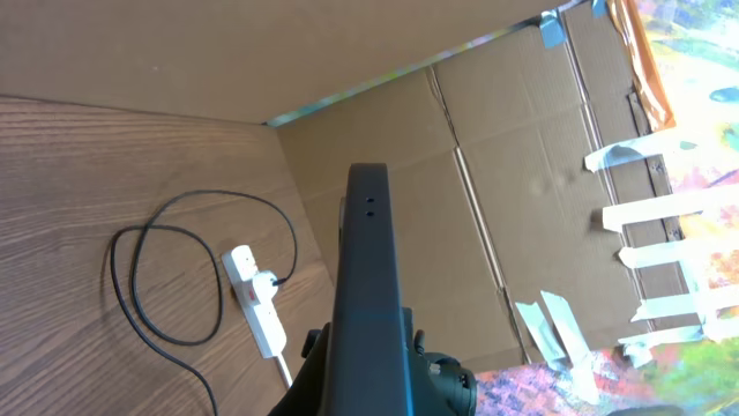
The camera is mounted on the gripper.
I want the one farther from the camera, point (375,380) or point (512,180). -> Point (512,180)
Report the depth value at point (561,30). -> 85.6 centimetres
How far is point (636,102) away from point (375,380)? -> 102.5 centimetres
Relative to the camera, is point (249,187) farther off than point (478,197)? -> No
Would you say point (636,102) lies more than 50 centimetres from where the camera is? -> Yes
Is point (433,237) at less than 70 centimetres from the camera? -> No
